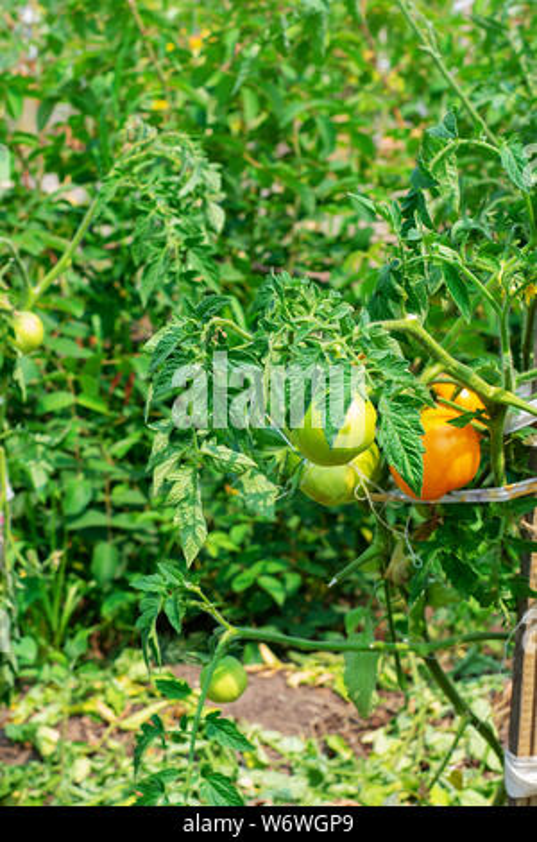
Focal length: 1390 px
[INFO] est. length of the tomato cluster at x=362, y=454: 149 millimetres
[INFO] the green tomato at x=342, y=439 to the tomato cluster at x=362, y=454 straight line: 171 millimetres
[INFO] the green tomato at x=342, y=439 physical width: 60 millimetres
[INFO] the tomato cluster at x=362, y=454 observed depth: 1181 millimetres
